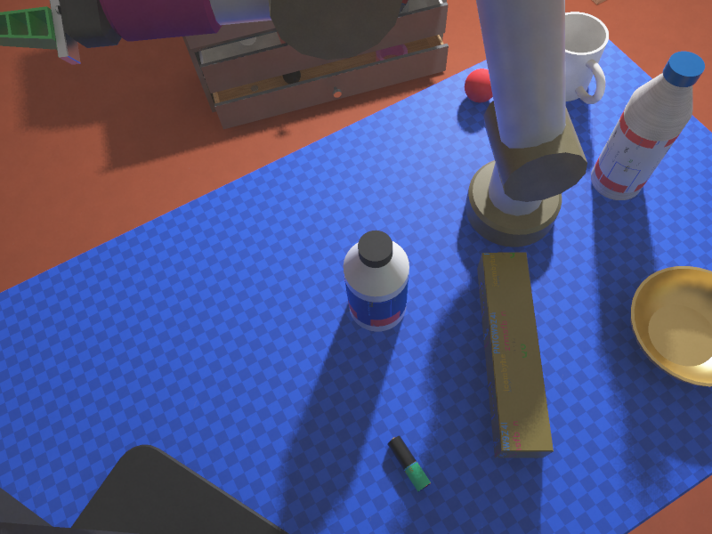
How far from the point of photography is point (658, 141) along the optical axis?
21.98 inches

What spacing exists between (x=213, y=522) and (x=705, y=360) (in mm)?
487

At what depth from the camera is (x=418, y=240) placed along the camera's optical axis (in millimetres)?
642

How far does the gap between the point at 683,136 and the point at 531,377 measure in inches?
14.81

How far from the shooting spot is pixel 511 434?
1.667ft

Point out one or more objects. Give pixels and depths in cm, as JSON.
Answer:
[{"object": "ball", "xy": [478, 85], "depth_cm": 69.2}, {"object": "box", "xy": [513, 358], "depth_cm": 53.8}, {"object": "bottle", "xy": [376, 281], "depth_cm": 50.8}, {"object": "bowl", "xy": [676, 322], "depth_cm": 58.1}]

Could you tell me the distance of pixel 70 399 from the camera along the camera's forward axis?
0.58 metres

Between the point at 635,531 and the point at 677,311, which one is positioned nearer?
the point at 677,311

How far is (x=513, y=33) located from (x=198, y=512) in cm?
46.8

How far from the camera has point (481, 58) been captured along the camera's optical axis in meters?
1.87

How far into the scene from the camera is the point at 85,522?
1.704ft

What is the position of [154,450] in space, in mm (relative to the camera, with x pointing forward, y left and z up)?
(545, 189, -172)

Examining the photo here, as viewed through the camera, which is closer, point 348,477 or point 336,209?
point 348,477

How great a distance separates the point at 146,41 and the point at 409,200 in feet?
5.51

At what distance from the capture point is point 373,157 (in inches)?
27.34

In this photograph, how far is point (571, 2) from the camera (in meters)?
1.97

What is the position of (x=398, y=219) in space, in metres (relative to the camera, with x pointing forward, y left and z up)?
(0.655, -0.048, 0.054)

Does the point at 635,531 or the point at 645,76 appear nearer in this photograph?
the point at 645,76
